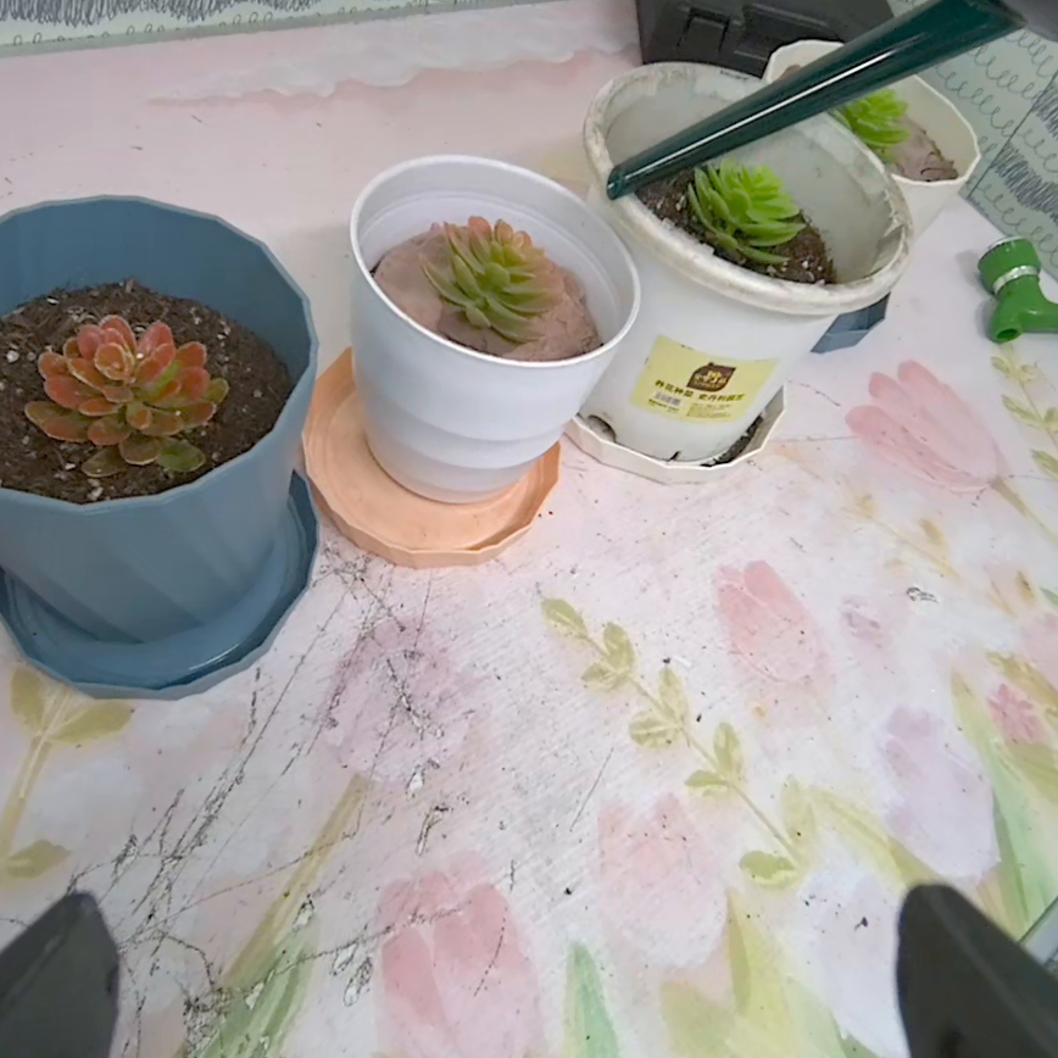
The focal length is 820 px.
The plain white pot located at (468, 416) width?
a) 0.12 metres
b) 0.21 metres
a
